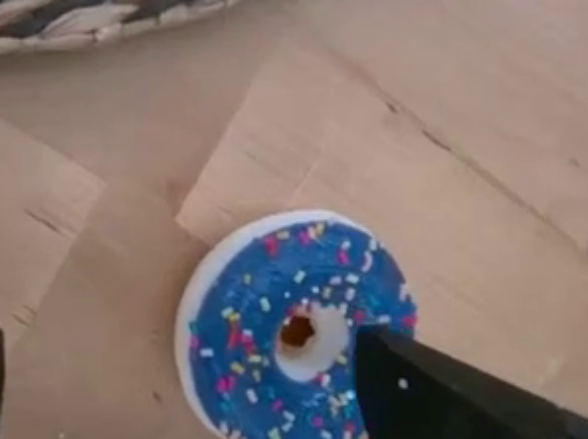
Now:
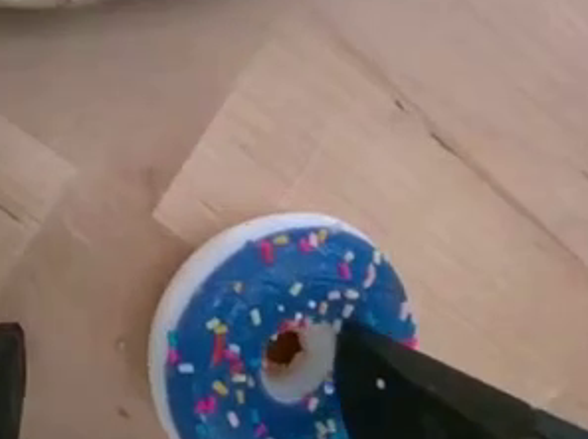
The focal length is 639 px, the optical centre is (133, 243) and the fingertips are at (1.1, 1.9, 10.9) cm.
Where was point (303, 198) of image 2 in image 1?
[308, 197]
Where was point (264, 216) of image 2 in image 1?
[272, 215]
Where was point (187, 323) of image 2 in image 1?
[205, 313]
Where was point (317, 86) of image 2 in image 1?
[316, 98]
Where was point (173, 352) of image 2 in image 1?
[194, 339]
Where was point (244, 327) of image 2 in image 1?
[255, 313]
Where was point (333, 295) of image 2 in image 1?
[335, 280]
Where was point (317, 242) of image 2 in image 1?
[316, 234]
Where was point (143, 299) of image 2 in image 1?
[169, 294]
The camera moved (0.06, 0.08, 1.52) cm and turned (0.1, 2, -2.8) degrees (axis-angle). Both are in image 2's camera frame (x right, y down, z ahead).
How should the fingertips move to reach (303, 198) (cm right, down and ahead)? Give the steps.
Match in image 1: (308, 197)
Lens distortion: small
Without the rotation = (308, 197) rotated by (-0.1, -2, 2.8) degrees = (286, 207)
Shift in x = 286 − 303 = -17 px
Pixels from centre = 286 − 133 = 153 px
Depth = (focal length × move right − pixels from centre × move ahead) / shift = (639 × 0.06 − 153 × 1.52) / (-17) = (38.34 − 232.56) / (-17) = -194.22 / (-17) = 11.4 cm
Right of the camera = (x − centre x) × depth / focal length = (303 − 133) × 11.4 / 639 = 3.0 cm
Down from the camera = (y − centre y) × depth / focal length = (198 − 243) × 11.4 / 639 = -0.8 cm
From the fingertips = (right, down, depth) − fingertips = (3.0, -0.8, 11.4) − (1.1, 1.9, 10.9) = (1.9, -2.7, 0.5) cm
Between the fingers? no
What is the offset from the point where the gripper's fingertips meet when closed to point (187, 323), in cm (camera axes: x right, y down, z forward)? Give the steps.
Match in image 1: (205, 313)
Lens distortion: small
Without the rotation = (205, 313) rotated by (-0.1, -2, 2.8) degrees = (179, 317)
Shift in x = 179 − 187 = -8 px, too small to triangulate
Depth by eye ≈ 10.3 cm
Right of the camera = (x − centre x) × depth / focal length = (187 − 133) × 10.3 / 639 = 0.9 cm
Down from the camera = (y − centre y) × depth / focal length = (323 − 243) × 10.3 / 639 = 1.3 cm
From the fingertips = (right, down, depth) − fingertips = (0.9, 1.3, 10.3) − (1.1, 1.9, 10.9) = (-0.2, -0.6, -0.6) cm
Between the fingers? yes
